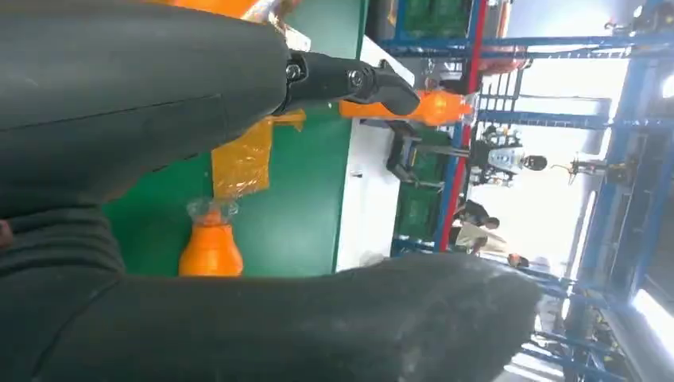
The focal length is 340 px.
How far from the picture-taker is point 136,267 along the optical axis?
0.38 meters

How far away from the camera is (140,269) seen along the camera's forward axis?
0.38 m

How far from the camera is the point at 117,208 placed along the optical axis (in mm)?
343
